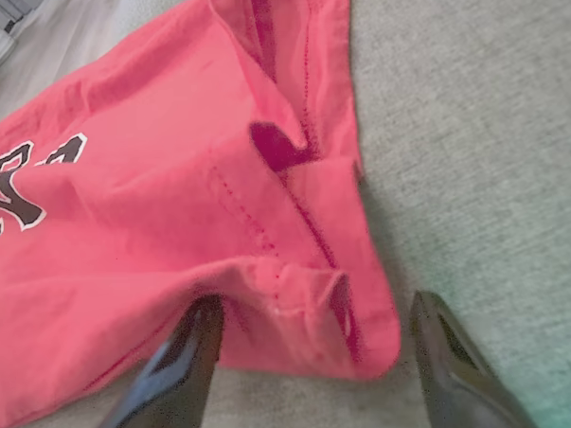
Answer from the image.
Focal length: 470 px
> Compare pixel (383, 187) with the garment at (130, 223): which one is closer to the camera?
pixel (383, 187)
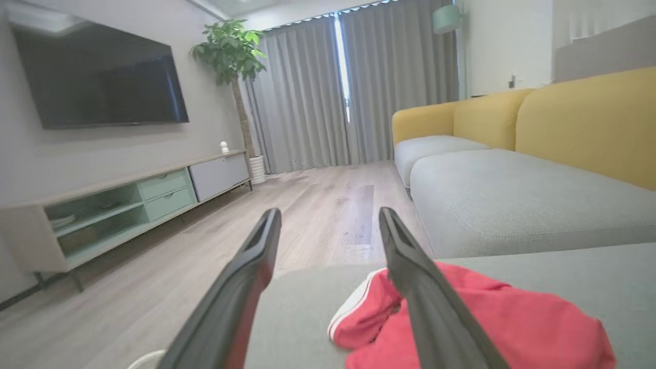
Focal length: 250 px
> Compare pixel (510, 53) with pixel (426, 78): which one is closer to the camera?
pixel (510, 53)
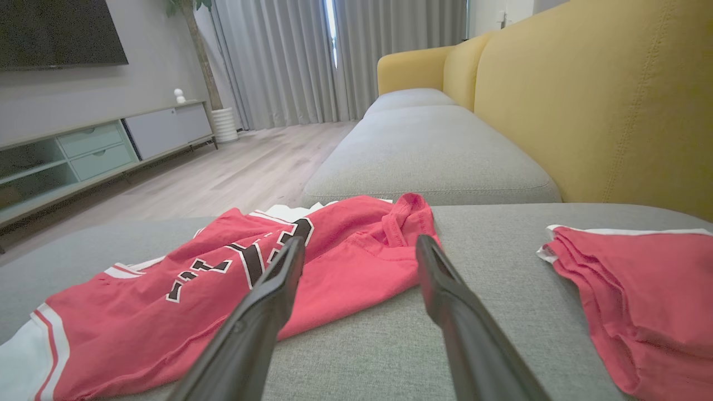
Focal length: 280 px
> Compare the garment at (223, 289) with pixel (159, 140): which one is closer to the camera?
the garment at (223, 289)
